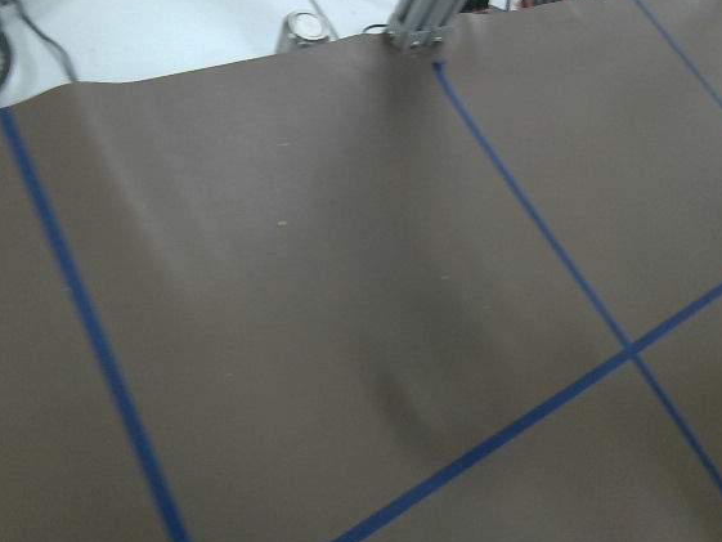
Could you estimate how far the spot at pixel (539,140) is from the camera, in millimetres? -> Around 637 mm.
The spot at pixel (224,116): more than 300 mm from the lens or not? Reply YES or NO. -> YES.
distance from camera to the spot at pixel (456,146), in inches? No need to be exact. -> Around 23 in.
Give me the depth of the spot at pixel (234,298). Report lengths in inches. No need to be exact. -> Around 17 in.
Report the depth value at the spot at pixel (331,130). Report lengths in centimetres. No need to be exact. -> Around 55 cm.
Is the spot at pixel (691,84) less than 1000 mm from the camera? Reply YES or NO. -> YES.
